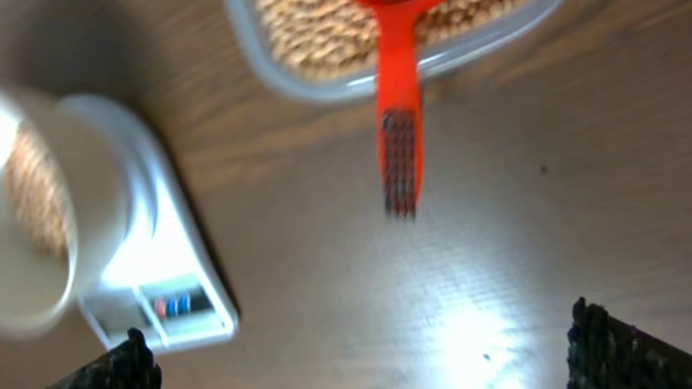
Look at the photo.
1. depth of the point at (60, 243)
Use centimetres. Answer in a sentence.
From where the picture was taken, the point at (60, 243) is about 33.5 centimetres away.
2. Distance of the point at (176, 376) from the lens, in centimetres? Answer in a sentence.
The camera sees the point at (176, 376) at a depth of 39.6 centimetres.
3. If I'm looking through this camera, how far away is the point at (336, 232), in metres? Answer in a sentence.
Measured from the camera, the point at (336, 232) is 0.306 metres away.
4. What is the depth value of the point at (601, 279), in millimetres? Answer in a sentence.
The depth of the point at (601, 279) is 255 millimetres.
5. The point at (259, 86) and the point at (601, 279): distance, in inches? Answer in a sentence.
The point at (259, 86) and the point at (601, 279) are 10.1 inches apart.
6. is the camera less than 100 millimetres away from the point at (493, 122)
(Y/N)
N
